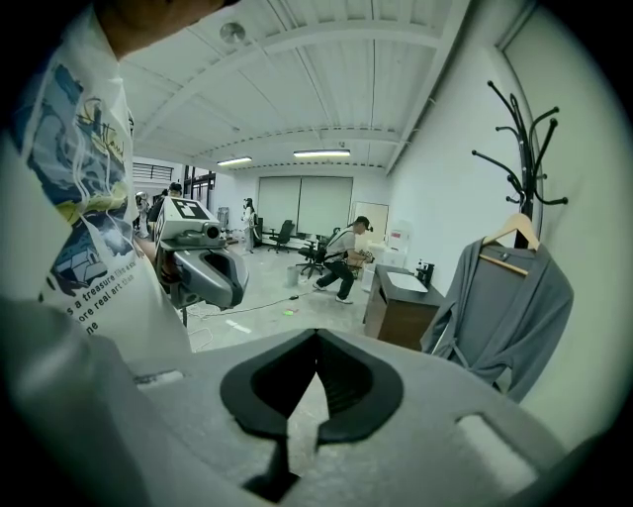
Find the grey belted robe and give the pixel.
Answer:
(509,307)

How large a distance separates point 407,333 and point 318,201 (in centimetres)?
411.4

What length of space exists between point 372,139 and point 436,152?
1430mm

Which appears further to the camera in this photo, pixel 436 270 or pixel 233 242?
pixel 233 242

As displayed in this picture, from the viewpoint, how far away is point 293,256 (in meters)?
4.076

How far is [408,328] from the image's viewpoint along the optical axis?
83.2cm

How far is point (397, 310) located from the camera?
0.844m

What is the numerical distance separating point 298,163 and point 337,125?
229.7cm

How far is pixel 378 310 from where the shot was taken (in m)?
1.088

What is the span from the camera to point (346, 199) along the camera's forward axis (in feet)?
13.549

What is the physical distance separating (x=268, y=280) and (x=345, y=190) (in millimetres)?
3244

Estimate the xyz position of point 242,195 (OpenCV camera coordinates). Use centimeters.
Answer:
(-263.7, -200.6, 475.0)

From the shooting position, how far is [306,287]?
8.049 ft

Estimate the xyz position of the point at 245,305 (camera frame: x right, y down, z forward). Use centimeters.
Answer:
(-92.8, 68.2, 175.8)

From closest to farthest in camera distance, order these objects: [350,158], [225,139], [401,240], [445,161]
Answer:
1. [445,161]
2. [401,240]
3. [225,139]
4. [350,158]

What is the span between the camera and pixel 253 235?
441.4 centimetres

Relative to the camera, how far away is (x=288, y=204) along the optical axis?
456.8 cm

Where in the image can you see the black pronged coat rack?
(521,131)

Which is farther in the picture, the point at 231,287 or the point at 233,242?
the point at 233,242
